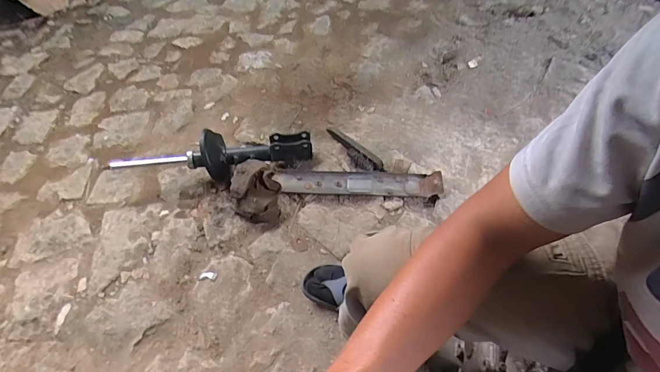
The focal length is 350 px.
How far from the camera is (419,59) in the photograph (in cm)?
134.6

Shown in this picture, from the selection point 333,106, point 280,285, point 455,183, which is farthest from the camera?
point 333,106

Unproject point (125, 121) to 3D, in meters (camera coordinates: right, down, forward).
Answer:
(-0.734, -0.231, 1.263)

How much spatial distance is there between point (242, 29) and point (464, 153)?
1097 mm

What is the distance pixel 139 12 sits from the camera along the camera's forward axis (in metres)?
1.58

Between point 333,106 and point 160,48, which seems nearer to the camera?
point 333,106

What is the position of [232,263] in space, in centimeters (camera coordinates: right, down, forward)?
(-25.5, 20.3, 91.9)

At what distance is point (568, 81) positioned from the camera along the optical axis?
3.719ft

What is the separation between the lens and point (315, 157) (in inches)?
44.18

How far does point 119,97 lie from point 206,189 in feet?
2.05

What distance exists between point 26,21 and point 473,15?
80.71 inches

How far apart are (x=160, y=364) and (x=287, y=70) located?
1046mm

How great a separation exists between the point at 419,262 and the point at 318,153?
33.28 inches

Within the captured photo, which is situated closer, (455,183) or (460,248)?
(460,248)

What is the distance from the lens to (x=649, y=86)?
0.20 meters

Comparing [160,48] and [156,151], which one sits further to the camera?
[160,48]

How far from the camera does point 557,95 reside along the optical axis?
1.12 m

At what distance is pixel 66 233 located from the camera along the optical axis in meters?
1.02

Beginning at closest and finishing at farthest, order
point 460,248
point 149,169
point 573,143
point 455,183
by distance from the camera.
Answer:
point 573,143
point 460,248
point 455,183
point 149,169

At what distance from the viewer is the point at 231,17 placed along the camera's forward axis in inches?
62.58

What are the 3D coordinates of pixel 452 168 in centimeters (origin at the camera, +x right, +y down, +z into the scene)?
(37.0, -5.2, 106.2)

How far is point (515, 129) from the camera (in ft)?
3.53

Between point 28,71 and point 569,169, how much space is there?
6.328ft
